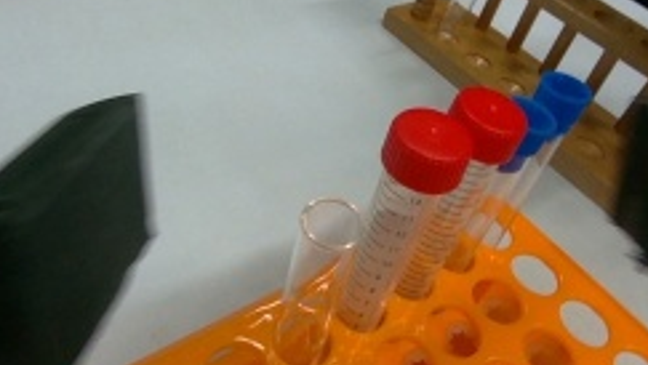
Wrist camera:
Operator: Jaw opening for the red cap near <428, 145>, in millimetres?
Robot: 19 millimetres.
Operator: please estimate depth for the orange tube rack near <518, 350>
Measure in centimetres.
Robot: 18.3 centimetres.
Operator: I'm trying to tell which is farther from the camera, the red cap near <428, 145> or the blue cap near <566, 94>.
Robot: The blue cap.
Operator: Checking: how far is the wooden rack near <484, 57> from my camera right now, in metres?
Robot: 0.389 metres.
